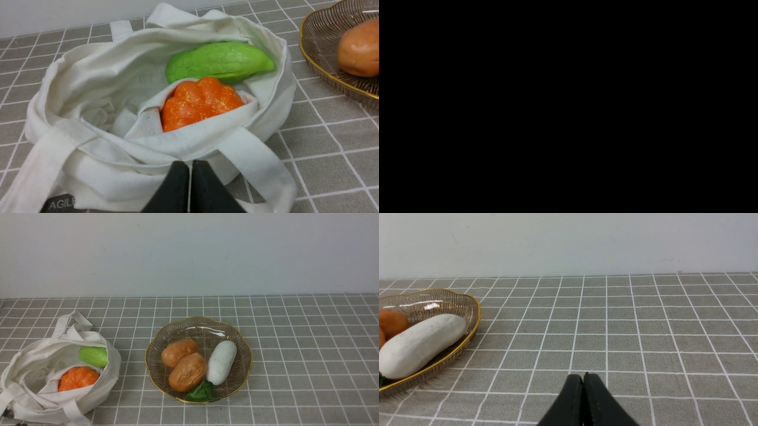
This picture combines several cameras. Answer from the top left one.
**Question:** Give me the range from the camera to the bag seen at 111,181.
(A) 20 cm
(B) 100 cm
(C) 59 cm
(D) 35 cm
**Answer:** A

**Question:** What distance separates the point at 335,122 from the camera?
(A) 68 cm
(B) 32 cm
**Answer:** B

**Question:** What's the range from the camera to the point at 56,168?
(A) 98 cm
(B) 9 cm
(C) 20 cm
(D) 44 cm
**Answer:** C

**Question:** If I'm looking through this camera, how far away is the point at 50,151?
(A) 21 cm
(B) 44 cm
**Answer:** A

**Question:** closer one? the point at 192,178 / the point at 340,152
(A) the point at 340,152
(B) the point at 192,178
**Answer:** B

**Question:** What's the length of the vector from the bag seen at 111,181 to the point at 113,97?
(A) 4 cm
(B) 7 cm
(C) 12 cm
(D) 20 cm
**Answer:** C

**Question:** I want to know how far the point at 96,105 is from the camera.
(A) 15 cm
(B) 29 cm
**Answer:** B

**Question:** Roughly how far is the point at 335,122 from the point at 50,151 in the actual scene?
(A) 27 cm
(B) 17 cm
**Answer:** A

